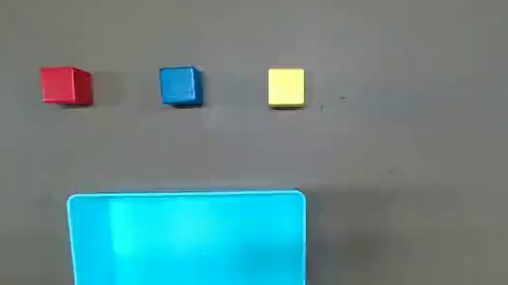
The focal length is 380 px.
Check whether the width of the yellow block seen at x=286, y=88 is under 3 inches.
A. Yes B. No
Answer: A. Yes
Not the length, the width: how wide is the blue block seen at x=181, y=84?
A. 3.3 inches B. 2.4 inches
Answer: B. 2.4 inches
